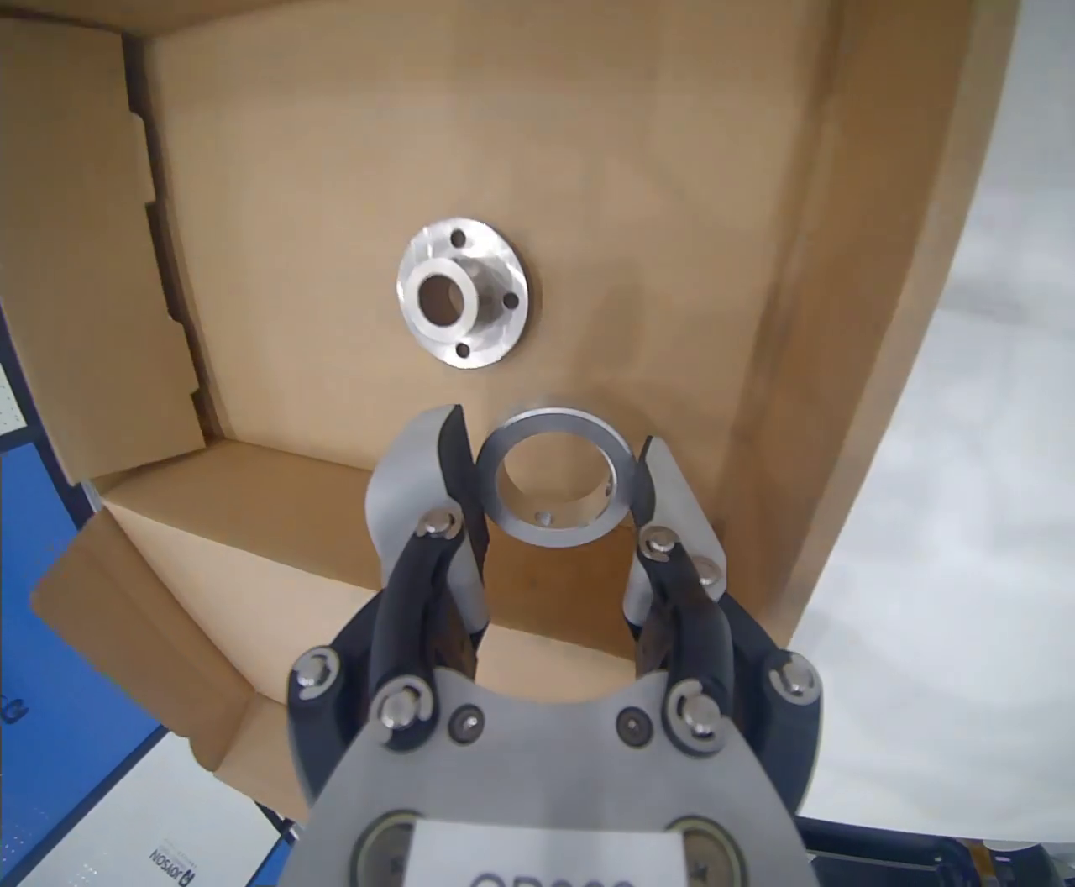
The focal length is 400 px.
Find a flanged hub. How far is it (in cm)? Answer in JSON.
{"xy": [469, 330], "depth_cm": 15.4}
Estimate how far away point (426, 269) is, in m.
0.148
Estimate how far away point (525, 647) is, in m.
0.155
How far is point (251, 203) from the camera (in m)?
0.171
